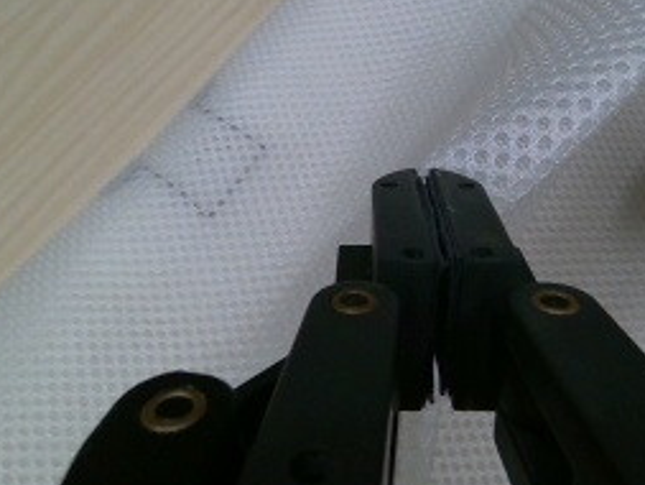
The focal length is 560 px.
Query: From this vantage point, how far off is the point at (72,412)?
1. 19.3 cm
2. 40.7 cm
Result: 1.
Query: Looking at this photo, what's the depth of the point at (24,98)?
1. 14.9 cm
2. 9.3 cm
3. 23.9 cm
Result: 3.
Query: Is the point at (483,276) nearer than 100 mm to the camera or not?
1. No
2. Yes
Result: 2.
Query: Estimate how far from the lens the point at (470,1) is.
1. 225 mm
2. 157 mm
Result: 1.
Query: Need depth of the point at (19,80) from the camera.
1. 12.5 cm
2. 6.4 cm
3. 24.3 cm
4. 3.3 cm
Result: 3.
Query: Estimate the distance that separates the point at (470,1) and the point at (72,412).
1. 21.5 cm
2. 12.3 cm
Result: 1.
